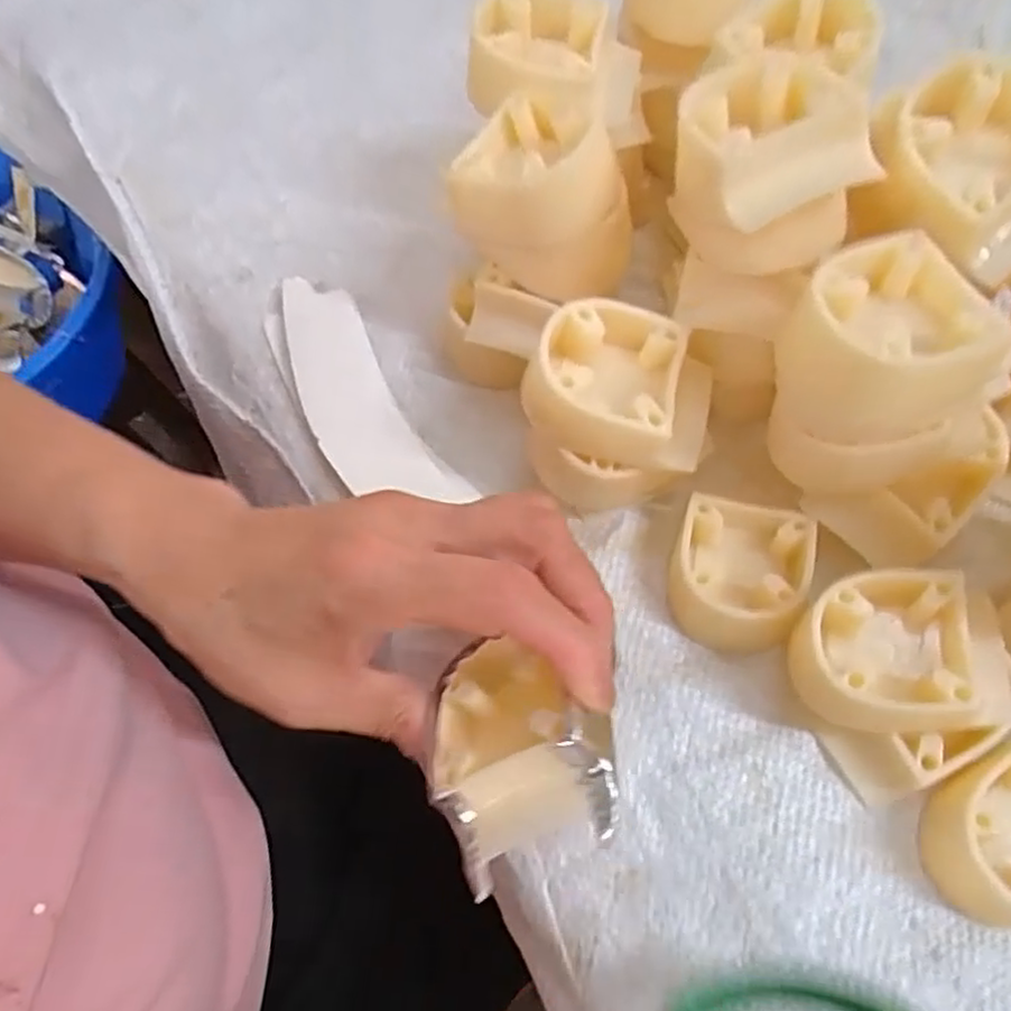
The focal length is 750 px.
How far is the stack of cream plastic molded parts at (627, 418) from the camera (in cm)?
26.5
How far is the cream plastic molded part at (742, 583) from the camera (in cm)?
26.4
